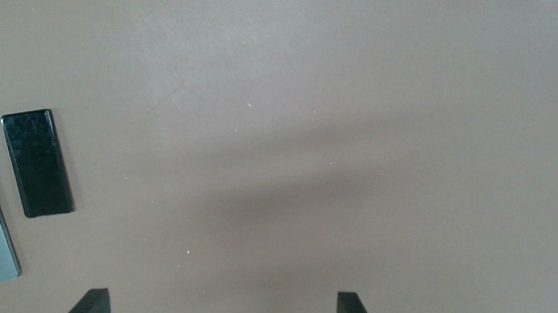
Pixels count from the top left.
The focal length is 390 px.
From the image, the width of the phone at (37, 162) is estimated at 3.1in.
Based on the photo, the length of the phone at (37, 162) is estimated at 6.3in.
